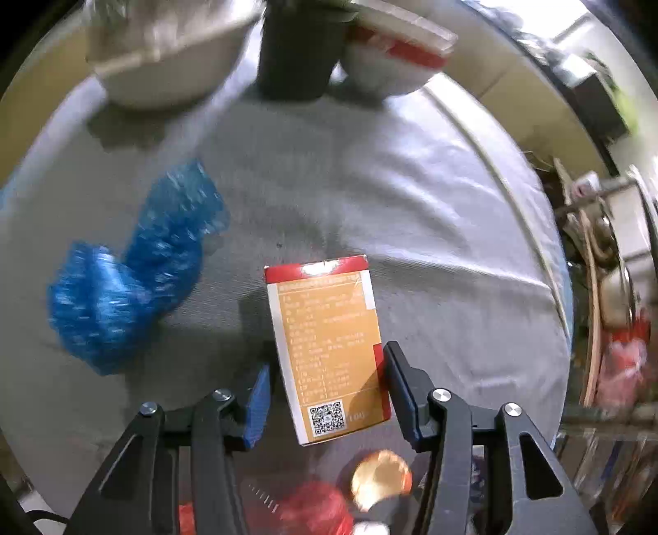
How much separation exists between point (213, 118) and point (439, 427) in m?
0.255

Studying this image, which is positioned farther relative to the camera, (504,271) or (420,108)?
(420,108)

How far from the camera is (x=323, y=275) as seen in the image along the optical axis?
10.7cm

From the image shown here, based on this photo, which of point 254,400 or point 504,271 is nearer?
point 254,400

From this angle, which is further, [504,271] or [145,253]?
[504,271]

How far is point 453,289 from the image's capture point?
0.198m

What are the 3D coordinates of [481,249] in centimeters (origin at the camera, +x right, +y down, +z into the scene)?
(15.4, -3.3, 21.9)

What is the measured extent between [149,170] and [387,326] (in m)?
0.219

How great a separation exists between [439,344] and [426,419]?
0.417 feet

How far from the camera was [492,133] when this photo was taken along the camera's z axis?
0.294m

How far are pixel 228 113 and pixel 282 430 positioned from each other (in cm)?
25.4

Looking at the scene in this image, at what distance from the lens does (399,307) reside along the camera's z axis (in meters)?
0.180

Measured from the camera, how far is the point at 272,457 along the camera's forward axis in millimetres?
135

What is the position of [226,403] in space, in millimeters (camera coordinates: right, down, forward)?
(-34, 40, 73)

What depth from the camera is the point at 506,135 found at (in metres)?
0.320

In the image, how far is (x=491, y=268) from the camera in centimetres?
21.9

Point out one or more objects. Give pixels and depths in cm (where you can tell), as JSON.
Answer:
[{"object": "grey tablecloth", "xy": [411, 206], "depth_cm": 20.3}, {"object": "red wrapper", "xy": [317, 510]}, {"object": "orange carton", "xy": [327, 350], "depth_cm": 10.2}, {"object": "blue plastic bag", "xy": [128, 280], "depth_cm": 9.2}, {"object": "round orange lid", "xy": [381, 478], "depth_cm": 13.4}]

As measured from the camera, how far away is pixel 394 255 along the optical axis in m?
0.187
